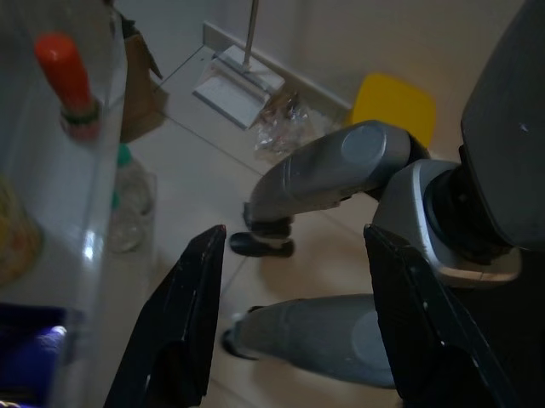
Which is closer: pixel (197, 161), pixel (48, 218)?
Pixel (197, 161) and pixel (48, 218) differ in depth, and the closer of them is pixel (48, 218).
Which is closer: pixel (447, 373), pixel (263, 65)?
Pixel (447, 373) and pixel (263, 65) differ in depth, and the closer of them is pixel (447, 373).
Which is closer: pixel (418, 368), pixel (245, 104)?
Pixel (418, 368) and pixel (245, 104) differ in depth, and the closer of them is pixel (418, 368).
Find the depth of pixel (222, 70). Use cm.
From the viewpoint of this photo, pixel (222, 70) is 101.5 cm away.
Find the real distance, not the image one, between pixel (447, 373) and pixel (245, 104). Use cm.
The real-world distance between pixel (447, 373) and pixel (245, 104) is approximately 97.6 cm.
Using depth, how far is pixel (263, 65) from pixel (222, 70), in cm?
The Euclidean distance from pixel (263, 65) to pixel (222, 70) measures 12.2 cm.
